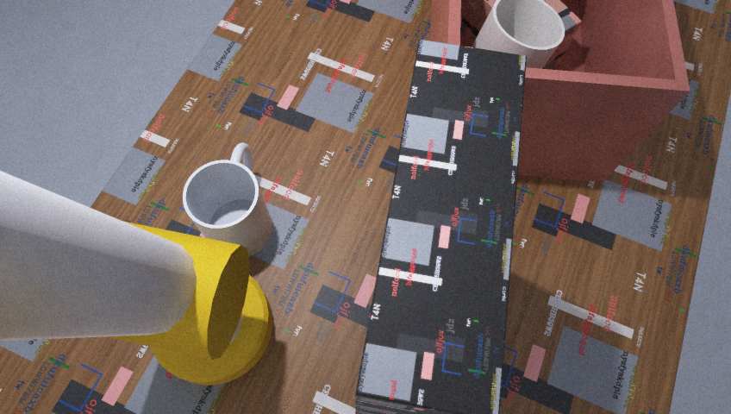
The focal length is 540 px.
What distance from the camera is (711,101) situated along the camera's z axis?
64.3 centimetres

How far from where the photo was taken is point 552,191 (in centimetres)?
59.1

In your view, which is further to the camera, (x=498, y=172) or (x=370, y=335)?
(x=498, y=172)

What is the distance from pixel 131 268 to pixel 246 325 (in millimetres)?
243

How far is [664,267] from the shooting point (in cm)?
55.8

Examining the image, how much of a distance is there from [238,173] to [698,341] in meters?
1.08

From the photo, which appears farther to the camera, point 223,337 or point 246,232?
point 246,232

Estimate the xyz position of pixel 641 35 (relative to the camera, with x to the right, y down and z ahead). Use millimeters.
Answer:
(264, -163, 512)

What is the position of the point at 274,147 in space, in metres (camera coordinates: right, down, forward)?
(-0.103, -0.067, 0.607)

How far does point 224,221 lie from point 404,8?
0.36 meters

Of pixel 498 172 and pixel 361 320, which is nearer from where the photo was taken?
pixel 498 172

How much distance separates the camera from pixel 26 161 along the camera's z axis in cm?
127.7

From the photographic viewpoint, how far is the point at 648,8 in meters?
0.50

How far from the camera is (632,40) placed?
0.53 meters

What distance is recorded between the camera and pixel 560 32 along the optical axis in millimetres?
503

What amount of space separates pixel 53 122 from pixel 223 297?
1190 millimetres

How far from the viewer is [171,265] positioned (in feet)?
1.04
